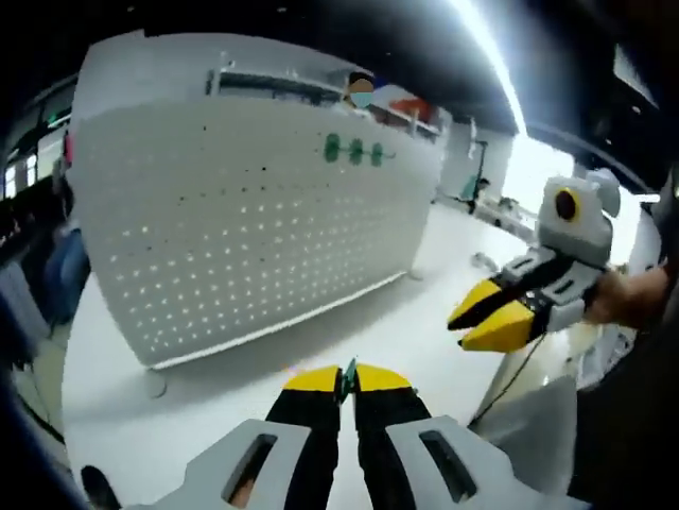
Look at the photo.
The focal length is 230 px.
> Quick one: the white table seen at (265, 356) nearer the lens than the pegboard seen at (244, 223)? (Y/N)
N
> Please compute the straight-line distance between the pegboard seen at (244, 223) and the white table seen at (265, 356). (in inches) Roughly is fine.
Approximately 8 inches
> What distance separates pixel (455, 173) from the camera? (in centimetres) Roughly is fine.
Approximately 437 centimetres
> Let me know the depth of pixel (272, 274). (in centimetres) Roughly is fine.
Approximately 33 centimetres
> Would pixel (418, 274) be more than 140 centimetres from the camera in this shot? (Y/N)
N
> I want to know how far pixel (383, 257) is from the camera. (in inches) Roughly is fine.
Approximately 21 inches
